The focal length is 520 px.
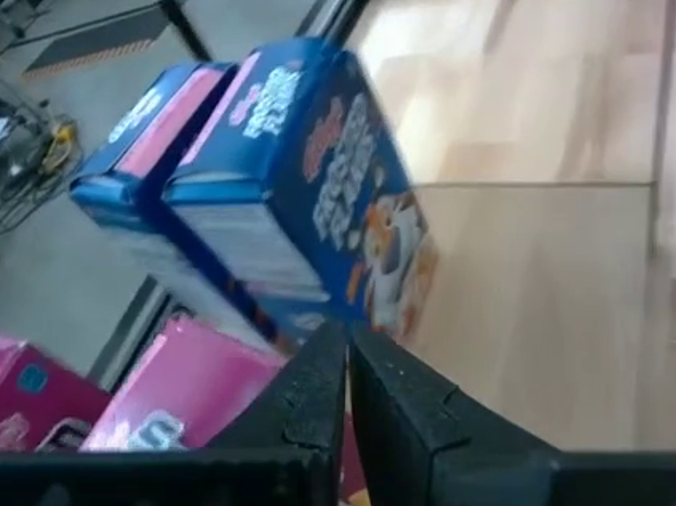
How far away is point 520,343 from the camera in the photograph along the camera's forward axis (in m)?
0.216

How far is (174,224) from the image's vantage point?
17.8 centimetres

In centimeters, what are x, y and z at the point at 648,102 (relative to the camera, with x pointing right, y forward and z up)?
(18.7, 32.6, 9.1)

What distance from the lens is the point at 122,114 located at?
2714 millimetres

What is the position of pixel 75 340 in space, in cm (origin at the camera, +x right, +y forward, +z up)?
(-93.0, 176.1, -31.2)

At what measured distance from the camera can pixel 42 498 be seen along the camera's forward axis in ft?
0.113

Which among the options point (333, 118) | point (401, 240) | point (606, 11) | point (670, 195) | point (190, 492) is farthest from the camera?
point (606, 11)

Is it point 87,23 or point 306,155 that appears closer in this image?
point 306,155

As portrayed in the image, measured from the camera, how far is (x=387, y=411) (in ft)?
0.245

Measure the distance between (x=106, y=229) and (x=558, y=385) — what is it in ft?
0.601

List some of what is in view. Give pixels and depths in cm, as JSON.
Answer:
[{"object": "blue box", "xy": [310, 171], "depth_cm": 15.7}]

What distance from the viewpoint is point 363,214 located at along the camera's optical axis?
0.606 ft

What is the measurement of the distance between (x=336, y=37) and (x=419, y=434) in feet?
1.616

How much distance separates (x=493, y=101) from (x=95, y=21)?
434.9 cm

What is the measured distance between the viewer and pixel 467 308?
234mm

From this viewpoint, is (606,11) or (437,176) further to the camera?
(606,11)

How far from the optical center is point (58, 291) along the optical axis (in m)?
1.969

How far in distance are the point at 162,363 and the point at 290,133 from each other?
0.073 metres
